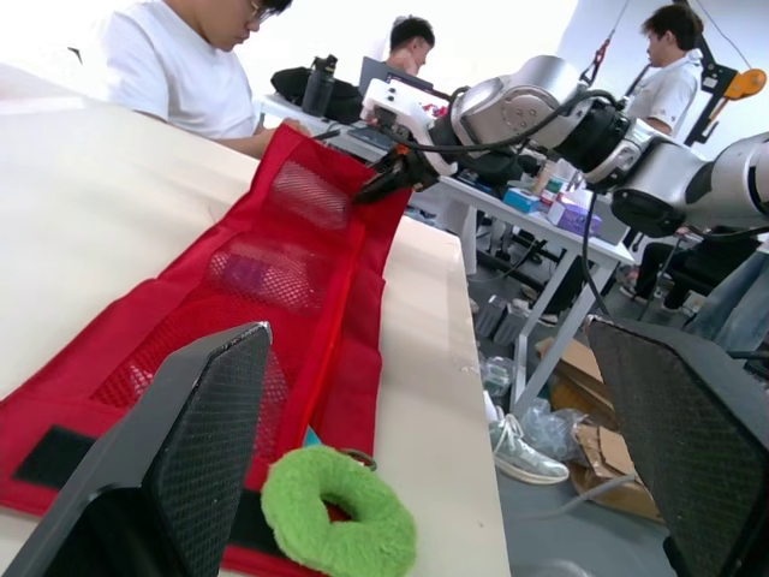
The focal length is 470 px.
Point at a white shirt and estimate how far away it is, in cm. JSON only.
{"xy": [148, 65], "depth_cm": 86.0}
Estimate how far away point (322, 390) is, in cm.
30.8
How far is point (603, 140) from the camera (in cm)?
39.6
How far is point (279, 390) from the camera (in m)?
0.289
